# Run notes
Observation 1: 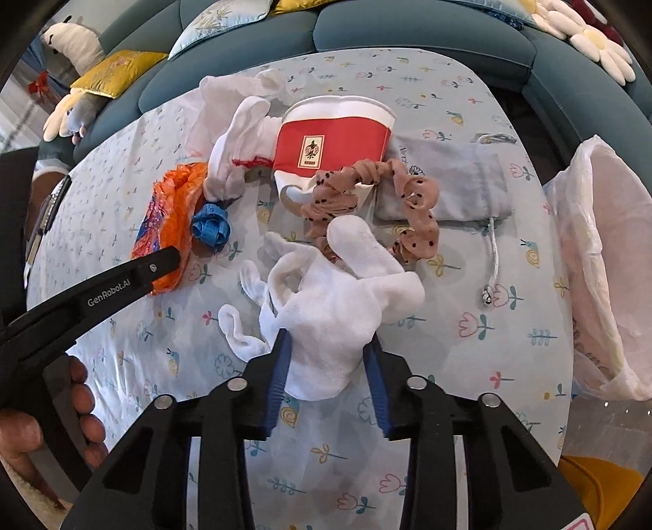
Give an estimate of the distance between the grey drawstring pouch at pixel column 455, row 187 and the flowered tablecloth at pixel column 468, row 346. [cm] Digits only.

10

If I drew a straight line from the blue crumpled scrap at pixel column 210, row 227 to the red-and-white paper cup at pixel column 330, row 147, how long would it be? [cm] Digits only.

10

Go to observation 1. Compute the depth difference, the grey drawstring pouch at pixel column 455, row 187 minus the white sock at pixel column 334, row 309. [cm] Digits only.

5

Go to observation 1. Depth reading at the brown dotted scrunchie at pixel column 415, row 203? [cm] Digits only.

12

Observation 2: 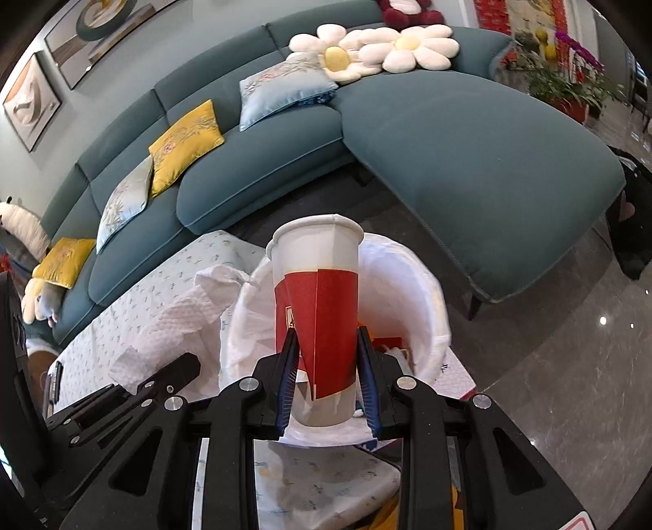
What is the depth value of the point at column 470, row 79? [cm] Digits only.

64

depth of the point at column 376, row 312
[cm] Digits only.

42

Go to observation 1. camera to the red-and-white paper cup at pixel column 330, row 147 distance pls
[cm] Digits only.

15

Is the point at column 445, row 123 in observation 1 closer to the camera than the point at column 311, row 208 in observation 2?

Yes.

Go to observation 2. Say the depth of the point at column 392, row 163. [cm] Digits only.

55

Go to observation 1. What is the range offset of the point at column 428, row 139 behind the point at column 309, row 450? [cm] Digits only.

5

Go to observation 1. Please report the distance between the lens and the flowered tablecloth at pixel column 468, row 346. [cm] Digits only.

13

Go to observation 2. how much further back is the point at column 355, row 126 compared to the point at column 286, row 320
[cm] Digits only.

58

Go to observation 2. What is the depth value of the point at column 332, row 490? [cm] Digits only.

23

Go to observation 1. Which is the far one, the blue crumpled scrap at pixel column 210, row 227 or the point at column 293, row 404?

blue crumpled scrap at pixel column 210, row 227

